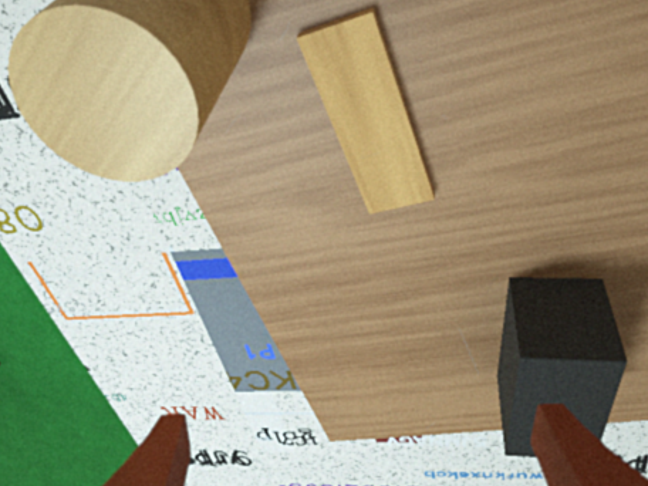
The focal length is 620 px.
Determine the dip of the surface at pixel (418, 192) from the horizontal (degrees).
0
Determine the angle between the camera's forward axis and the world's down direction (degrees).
41
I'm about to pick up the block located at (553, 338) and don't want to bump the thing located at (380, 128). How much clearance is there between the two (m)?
0.064
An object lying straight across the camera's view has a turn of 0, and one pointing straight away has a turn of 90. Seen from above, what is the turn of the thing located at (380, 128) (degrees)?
69
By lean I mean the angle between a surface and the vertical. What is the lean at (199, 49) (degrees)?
0
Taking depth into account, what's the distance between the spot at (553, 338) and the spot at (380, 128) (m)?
0.122
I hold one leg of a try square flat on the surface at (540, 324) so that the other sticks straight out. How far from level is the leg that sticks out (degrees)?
0
